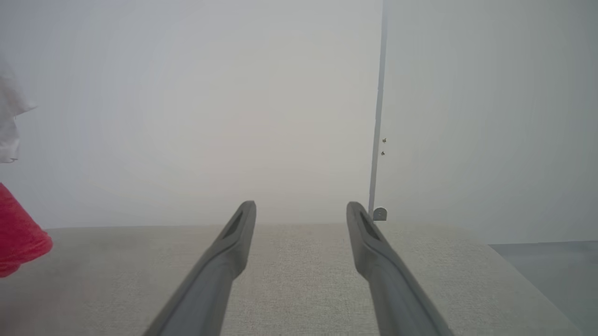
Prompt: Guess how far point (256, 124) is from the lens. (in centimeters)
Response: 58.3 cm

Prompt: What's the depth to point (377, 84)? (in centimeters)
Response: 55.8 cm

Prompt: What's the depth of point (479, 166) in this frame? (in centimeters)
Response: 67.6 cm

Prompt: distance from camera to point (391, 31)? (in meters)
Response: 0.545 m

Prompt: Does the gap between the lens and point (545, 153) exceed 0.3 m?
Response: Yes

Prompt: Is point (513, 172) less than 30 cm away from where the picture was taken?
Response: No

